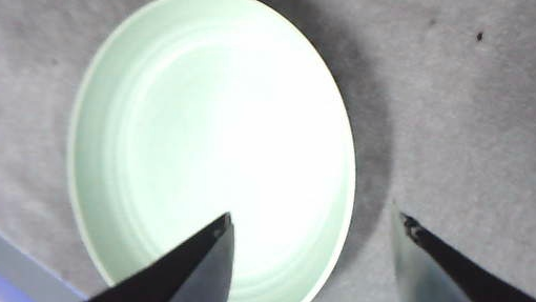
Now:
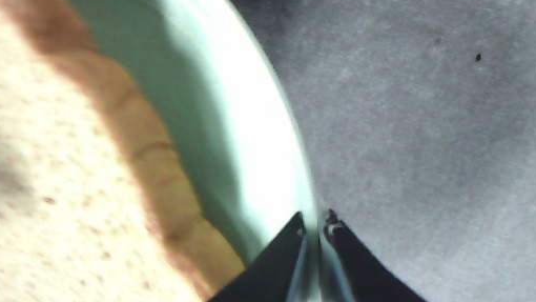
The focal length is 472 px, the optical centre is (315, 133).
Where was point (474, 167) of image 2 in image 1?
[482, 161]
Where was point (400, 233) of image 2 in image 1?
hidden
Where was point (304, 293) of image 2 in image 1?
on the gripper
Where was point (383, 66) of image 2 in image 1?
[375, 55]
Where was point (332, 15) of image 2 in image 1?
[318, 3]
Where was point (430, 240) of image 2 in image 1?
hidden
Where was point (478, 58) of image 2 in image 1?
[480, 37]
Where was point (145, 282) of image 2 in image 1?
out of view
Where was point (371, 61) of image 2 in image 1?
[362, 50]
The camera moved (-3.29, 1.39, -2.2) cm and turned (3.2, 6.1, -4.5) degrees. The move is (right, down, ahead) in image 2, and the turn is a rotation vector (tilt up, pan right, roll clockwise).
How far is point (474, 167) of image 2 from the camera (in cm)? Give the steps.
Same point in image 1: (482, 161)
Lens distortion: small
Without the rotation = (482, 161) rotated by (-3.2, -6.1, 4.5) degrees = (424, 197)
Disparity in x = 424 - 474 = -50 px
Pixels from centre = 424 - 315 = 109 px
Depth = (focal length · move right - pixels from centre · move ahead) / disparity = (472 · (-3.29) - 109 · (-2.2)) / (-50) = (-1552.88 - (-239.8)) / (-50) = -1313.08 / (-50) = 26.3 cm
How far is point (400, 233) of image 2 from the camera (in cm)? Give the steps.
Same point in image 1: hidden, so can't triangulate
Depth by eye ≈ 27.5 cm
